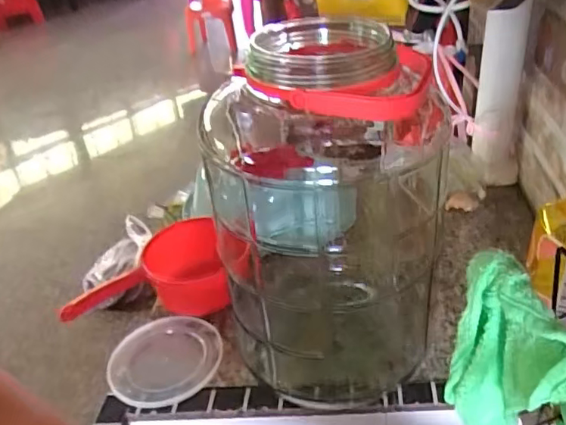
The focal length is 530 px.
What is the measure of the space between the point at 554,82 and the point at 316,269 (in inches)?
18.00

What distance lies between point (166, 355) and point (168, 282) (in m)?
0.093

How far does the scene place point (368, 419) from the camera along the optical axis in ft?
2.043

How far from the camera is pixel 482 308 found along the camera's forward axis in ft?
1.325

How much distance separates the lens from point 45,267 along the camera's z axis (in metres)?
2.248

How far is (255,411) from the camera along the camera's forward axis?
634 mm

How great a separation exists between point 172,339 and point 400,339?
0.985ft

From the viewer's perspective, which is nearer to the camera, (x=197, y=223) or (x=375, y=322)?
(x=375, y=322)

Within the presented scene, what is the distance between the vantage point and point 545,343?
330mm

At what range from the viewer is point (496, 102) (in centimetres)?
99.7

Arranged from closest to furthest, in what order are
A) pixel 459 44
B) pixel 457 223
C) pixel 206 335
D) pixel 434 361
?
pixel 434 361, pixel 206 335, pixel 457 223, pixel 459 44

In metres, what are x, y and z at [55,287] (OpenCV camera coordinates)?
(-0.838, 0.279, 2.184)

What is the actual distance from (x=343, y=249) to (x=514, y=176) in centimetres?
40.3

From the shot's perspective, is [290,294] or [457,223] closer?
[290,294]

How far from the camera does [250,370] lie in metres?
0.672

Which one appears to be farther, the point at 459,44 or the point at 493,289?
the point at 459,44

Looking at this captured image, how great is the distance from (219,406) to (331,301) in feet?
0.628

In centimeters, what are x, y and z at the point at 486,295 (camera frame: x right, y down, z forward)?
(15.8, 6.4, 39.4)

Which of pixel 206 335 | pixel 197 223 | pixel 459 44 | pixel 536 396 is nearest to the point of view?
pixel 536 396

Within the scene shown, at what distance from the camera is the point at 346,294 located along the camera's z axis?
2.399 ft

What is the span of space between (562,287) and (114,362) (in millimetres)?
546

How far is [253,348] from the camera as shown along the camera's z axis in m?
0.704

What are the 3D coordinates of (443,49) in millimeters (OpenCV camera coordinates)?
(354, -360, 1121)
